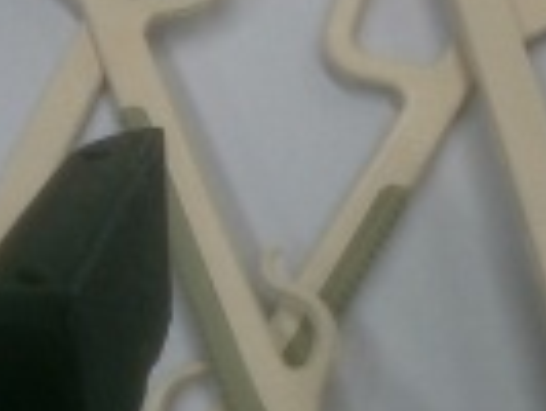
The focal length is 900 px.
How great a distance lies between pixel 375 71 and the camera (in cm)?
19.3

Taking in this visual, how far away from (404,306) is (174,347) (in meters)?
0.046

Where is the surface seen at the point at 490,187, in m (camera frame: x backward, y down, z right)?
(-0.184, -0.004, 0.045)

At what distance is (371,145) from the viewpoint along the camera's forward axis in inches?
7.52

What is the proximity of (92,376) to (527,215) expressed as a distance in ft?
0.408

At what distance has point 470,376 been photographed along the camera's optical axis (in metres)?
0.171

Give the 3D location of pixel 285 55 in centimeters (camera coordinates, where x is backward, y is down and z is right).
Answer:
(-20.1, -3.4, 0.3)

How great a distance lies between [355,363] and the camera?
0.174m

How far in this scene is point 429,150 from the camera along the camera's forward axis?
0.607 ft

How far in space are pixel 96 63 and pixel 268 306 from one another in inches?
2.73

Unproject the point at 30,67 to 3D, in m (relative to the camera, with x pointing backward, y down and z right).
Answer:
(-0.207, -0.032, -0.056)

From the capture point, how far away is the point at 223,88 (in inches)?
7.85

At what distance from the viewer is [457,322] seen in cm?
17.5

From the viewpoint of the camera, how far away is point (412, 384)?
0.172 metres

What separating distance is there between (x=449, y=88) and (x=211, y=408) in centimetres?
8.2

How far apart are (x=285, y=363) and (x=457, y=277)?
1.50 inches

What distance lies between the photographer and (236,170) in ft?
0.630
